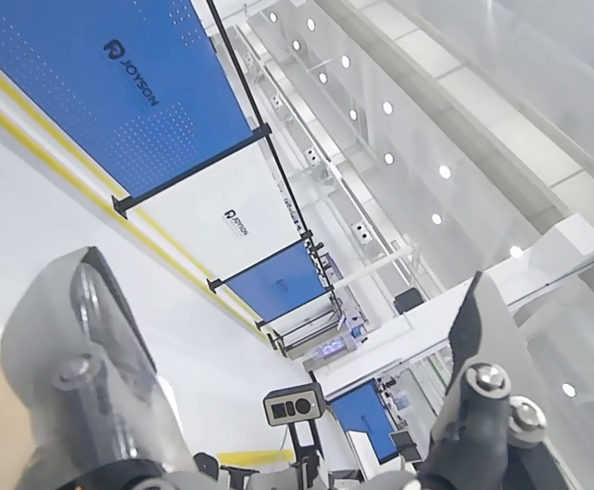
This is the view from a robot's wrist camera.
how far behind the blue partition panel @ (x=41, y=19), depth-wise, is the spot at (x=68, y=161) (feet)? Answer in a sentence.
Seen from the camera, the spot at (x=68, y=161) lies further off than the blue partition panel @ (x=41, y=19) by about 1.8 feet.
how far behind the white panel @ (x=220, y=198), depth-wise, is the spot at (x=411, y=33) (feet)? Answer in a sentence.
Seen from the camera, the spot at (x=411, y=33) lies further off than the white panel @ (x=220, y=198) by about 11.0 feet.
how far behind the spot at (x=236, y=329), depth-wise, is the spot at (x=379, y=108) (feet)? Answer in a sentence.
Seen from the camera, the spot at (x=379, y=108) lies further off than the spot at (x=236, y=329) by about 10.2 feet.
